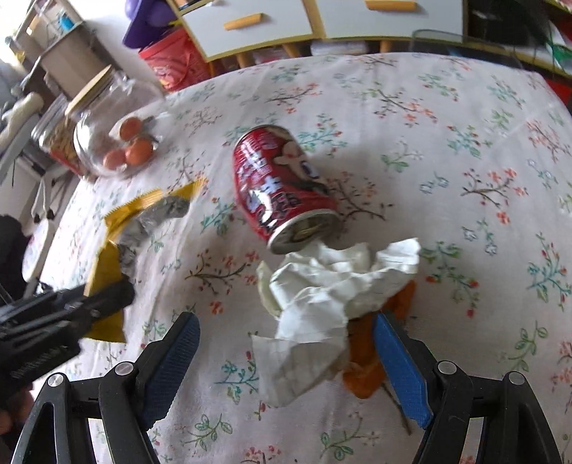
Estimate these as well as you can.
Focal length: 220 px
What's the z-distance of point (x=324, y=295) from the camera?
4.1 inches.
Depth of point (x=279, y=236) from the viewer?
5.5 inches.
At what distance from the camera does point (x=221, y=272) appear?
7.2 inches.
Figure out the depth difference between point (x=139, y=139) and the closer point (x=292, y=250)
4.1 inches.
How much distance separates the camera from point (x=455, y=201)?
5.9 inches.
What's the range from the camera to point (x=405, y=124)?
7.7 inches.
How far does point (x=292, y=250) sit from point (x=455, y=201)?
5.2 inches.
